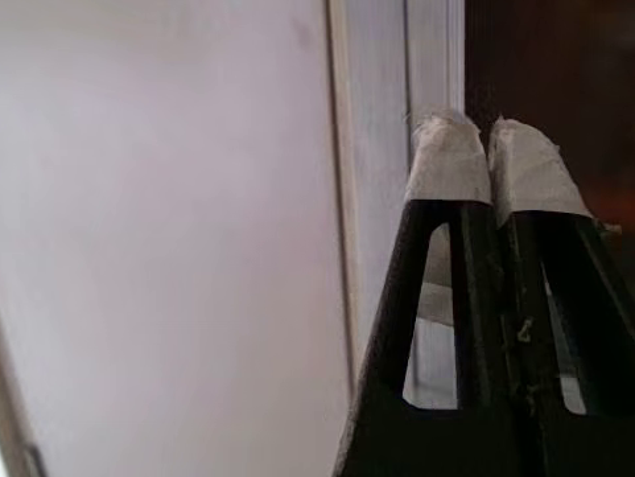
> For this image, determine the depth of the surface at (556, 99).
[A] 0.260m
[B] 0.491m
B
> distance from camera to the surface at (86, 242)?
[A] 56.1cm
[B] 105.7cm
B
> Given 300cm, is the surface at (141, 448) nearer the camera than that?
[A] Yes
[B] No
A
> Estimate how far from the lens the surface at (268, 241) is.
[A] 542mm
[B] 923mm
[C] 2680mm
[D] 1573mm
B
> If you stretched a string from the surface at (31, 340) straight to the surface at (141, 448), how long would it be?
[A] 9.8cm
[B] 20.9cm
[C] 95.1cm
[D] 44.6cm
B
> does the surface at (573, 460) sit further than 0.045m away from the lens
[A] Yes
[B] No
A
